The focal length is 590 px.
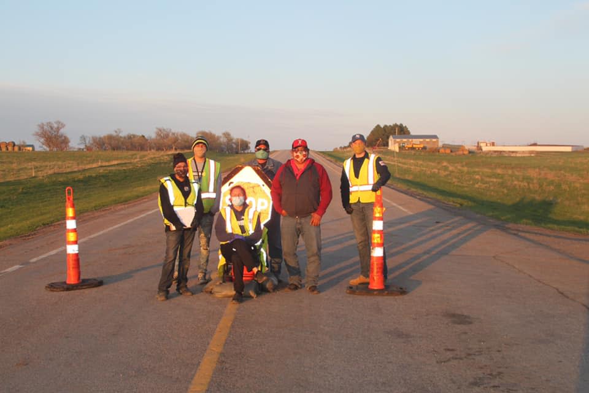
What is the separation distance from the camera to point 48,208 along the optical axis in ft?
71.6

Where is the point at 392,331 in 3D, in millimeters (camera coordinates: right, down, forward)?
(1023, 1414, 6184)

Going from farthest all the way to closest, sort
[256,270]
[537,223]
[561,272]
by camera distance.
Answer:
[537,223], [561,272], [256,270]

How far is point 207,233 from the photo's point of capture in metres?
8.38

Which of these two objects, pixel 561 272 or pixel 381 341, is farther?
pixel 561 272

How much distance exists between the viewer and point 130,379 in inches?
191

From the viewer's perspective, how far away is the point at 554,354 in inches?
217

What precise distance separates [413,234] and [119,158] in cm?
6750

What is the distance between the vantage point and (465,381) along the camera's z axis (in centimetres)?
486

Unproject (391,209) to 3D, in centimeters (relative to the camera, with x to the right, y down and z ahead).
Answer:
(322, 44, 1972)

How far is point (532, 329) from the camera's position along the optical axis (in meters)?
6.32

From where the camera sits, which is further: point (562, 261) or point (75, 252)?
point (562, 261)

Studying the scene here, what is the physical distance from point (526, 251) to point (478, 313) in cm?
535

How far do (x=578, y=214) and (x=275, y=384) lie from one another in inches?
834

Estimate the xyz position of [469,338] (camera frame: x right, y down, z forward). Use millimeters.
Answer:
(1775, 1433, 5992)

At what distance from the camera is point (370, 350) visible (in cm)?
558

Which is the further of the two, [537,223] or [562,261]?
[537,223]

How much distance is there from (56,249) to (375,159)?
7.11 metres

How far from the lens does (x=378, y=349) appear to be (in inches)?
221

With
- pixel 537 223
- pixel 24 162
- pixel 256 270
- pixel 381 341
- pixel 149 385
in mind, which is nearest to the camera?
pixel 149 385

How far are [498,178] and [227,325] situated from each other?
1538 inches

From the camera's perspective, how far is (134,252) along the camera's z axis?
11250 mm

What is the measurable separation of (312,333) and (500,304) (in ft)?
8.86
